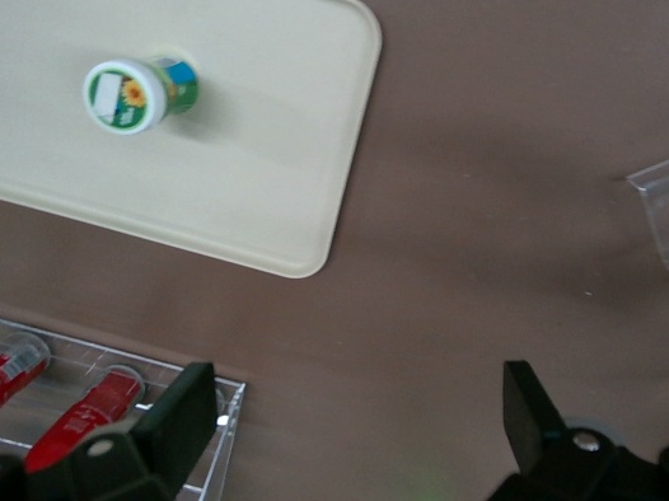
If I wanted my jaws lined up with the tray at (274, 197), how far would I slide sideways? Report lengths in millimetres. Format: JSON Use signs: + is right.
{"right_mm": -105}

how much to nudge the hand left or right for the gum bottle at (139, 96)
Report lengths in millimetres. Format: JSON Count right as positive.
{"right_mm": -175}

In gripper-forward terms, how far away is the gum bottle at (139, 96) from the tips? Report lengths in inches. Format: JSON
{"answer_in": 8.4}

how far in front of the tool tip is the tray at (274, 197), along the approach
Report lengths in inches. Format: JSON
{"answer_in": 12.4}

